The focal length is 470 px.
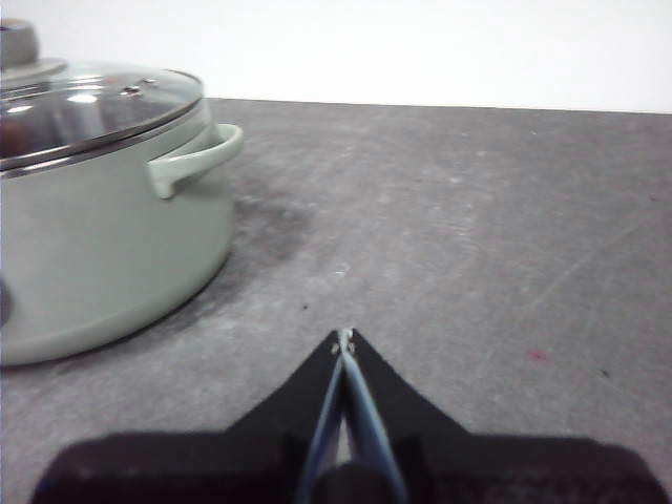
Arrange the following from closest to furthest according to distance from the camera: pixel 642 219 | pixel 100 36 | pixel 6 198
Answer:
pixel 6 198 → pixel 642 219 → pixel 100 36

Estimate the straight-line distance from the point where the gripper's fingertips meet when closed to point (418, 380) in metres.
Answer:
0.16

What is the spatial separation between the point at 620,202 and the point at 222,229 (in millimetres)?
362

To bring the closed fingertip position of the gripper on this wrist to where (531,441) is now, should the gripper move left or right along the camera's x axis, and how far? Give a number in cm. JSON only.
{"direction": "right", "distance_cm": 2.3}

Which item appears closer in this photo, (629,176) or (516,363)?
(516,363)

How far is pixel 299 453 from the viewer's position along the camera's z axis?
2.63 inches

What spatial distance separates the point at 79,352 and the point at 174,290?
67mm

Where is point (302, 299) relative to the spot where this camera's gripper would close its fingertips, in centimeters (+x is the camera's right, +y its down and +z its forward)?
(-3.1, 1.1, 21.7)

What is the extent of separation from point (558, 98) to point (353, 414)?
702 millimetres

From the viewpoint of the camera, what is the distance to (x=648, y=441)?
0.24 metres

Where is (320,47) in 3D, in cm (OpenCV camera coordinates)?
(-3.8, -32.4, 75.9)

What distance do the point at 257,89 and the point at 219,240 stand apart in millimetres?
559

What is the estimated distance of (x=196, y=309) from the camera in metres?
0.35

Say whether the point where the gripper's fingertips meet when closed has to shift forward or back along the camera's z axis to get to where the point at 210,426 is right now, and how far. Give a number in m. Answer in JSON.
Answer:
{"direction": "forward", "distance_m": 0.128}

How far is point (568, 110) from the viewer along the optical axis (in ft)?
2.23

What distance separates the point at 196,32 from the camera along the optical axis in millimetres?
813

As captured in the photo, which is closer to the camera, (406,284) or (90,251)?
(90,251)

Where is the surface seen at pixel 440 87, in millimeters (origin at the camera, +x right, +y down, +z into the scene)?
(148, -251, 731)

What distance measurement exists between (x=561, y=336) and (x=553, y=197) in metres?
0.20

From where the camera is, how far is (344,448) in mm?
243

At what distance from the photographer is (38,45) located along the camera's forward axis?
12.17 inches

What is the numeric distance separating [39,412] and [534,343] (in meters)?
0.30

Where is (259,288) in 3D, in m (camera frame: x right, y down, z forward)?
(-0.066, 0.029, 0.368)

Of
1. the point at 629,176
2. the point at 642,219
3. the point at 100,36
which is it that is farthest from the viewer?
the point at 100,36

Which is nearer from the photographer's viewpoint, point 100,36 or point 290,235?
point 290,235

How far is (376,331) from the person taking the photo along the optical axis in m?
0.32

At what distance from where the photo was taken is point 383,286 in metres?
0.36
